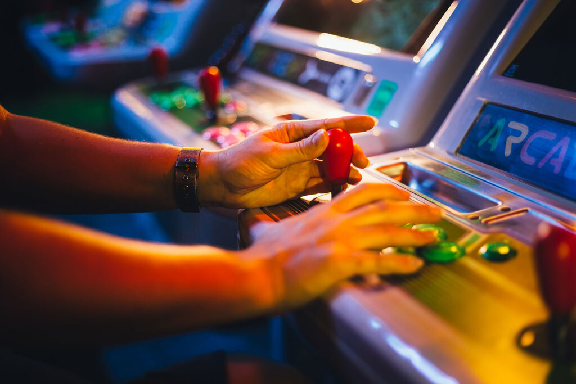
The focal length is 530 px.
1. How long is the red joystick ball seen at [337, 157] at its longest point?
5.0 cm
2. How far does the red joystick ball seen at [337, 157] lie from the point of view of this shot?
45.9 cm
